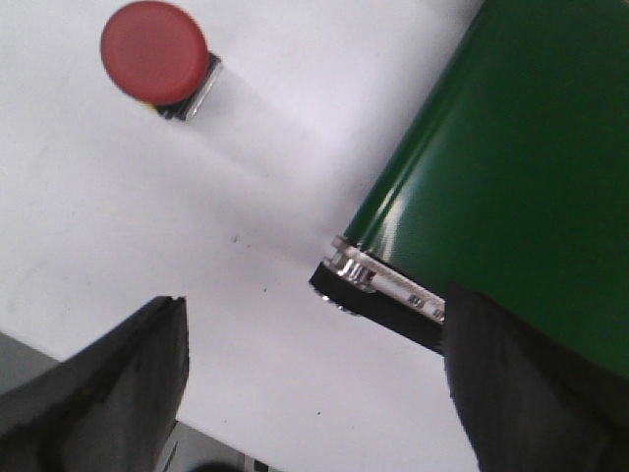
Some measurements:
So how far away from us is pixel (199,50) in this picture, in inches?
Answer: Around 7.0 in
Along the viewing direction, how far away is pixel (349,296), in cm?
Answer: Around 20.3 cm
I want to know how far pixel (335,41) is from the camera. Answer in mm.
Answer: Around 258 mm
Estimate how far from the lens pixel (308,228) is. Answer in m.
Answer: Around 0.268 m
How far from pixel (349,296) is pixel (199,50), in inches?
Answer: Around 4.5 in
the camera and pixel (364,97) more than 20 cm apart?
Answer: Yes
